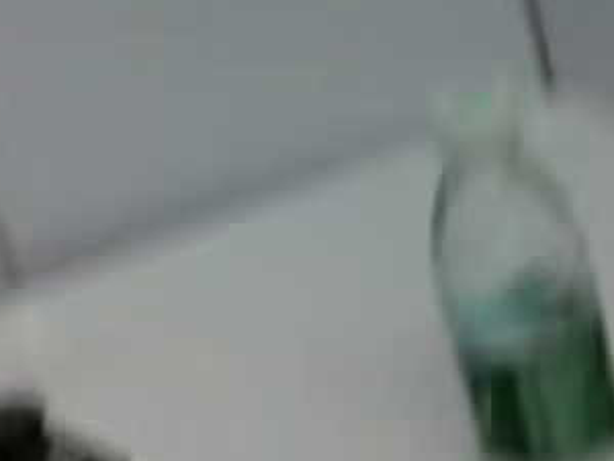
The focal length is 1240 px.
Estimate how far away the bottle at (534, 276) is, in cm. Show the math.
Real size ≈ 5.8 cm
Endpoints: (441, 302), (591, 262)
Apparent size = √((591 − 441)² + (302 − 262)²) = 155 px
Depth = focal length × real size / apparent size = 1240 × 5.8 / 155 = 46.4 cm
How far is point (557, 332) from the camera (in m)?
0.451
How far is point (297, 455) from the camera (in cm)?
56.7
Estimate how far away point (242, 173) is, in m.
0.872
